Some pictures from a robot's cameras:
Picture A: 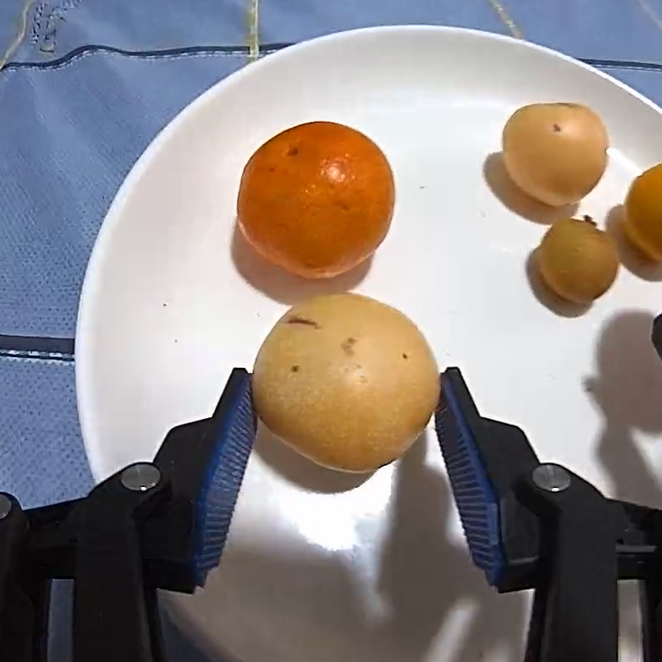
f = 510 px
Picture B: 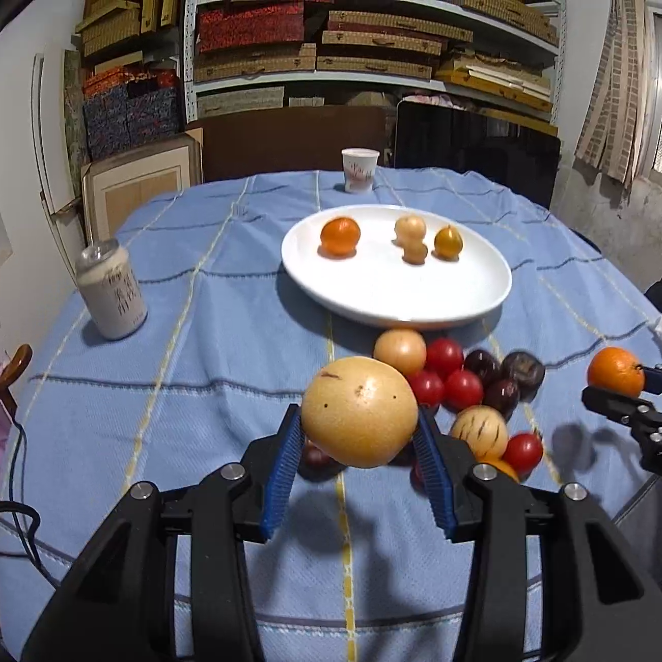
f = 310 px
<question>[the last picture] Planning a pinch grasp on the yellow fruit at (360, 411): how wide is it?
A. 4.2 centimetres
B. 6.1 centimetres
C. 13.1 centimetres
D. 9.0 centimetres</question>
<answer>A</answer>
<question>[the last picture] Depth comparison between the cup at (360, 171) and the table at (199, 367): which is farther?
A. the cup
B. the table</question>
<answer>A</answer>
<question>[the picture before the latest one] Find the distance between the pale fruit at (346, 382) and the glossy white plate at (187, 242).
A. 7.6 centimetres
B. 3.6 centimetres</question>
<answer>A</answer>
